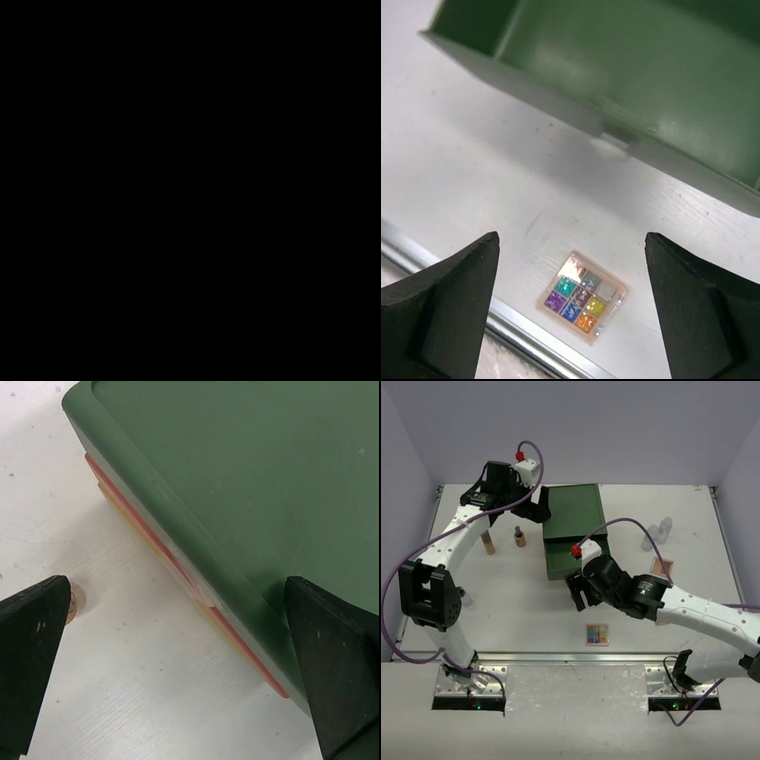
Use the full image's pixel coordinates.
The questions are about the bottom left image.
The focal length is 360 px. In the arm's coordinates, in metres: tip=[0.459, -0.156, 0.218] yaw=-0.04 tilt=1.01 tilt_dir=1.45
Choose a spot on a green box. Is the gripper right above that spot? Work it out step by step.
Green box: at (308, 447)
Going straight down, the gripper lands at: (155, 584)
Offset right in the image ~ 0.058 m
Offset up in the image ~ 0.060 m
Image right, in the arm's axes = (cos(yaw), sin(yaw)) = (cos(-0.04), sin(-0.04)) = (0.999, -0.040)
Image up, in the arm's axes = (-sin(yaw), cos(yaw)) = (0.040, 0.999)
Move = offset right * image right + offset up * image up = 0.058 * (0.999, -0.040) + 0.060 * (0.040, 0.999) = (0.060, 0.058) m
New position = tip + move = (0.459, -0.156) + (0.060, 0.058) = (0.519, -0.098) m
Distance to move = sqrt(0.060**2 + 0.058**2) = 0.083 m
Lined up (within 0.02 m)? 0.083 >= 0.02, so no
